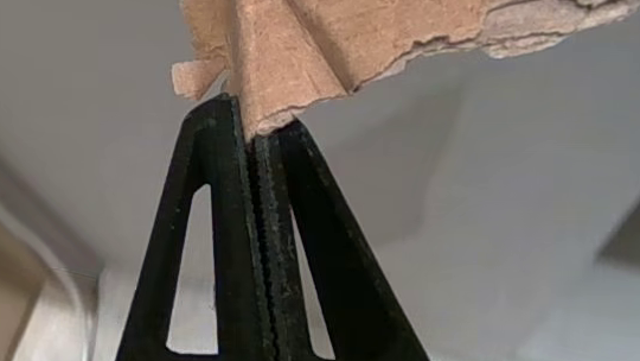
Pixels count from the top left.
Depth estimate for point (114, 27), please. The depth is 13.0 inches.
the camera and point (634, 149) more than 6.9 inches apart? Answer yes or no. yes
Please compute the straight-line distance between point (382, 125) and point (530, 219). It's about 4.1 inches.
